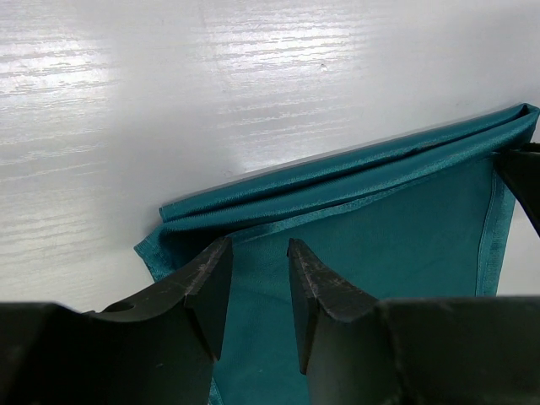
What depth would a depth sensor at the camera report for point [337, 78]?
Answer:
About 16.0 cm
Tell me the distance from the viewpoint to point [6, 162].
Answer:
About 12.7 cm
how far away is point [81, 224] from the camera in this shot
Answer:
About 14.6 cm
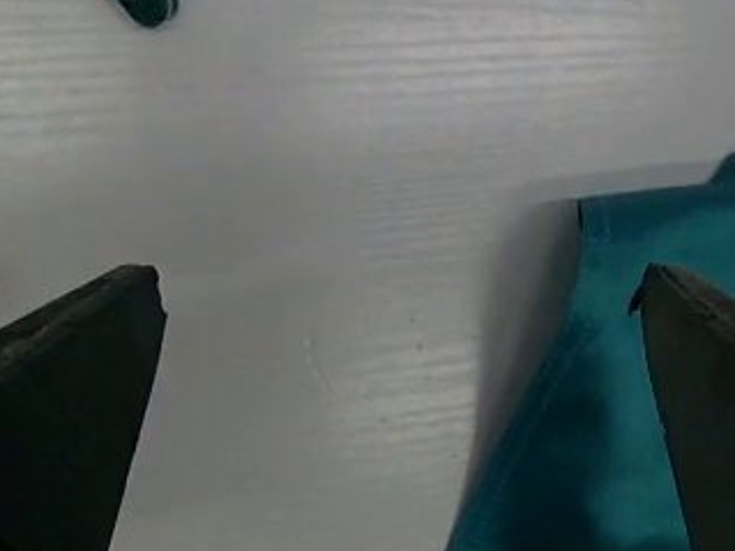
What depth would a depth sensor at the camera report for point [413, 328]?
Answer:
About 26.2 cm
Tell me the distance from the viewpoint to point [63, 538].
Answer:
About 11.7 cm
how far away is point [383, 12] from the camera in this shot
Answer:
About 24.8 cm
